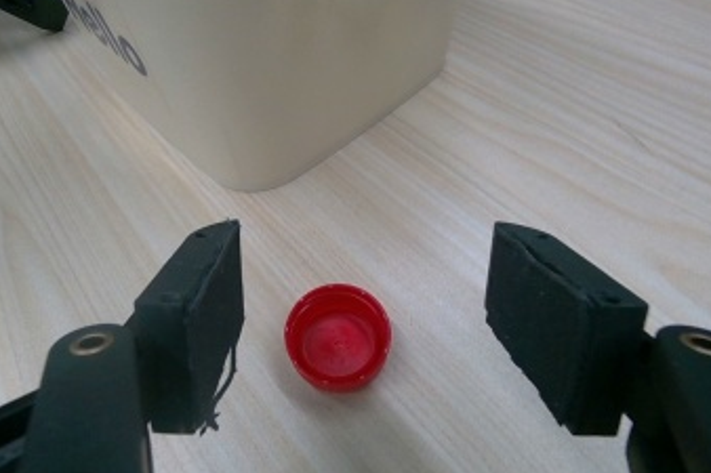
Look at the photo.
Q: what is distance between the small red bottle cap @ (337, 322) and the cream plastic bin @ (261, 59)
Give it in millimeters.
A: 88 millimeters.
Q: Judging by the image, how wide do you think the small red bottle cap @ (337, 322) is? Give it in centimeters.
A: 3.3 centimeters.
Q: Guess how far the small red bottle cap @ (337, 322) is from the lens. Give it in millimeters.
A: 152 millimeters.
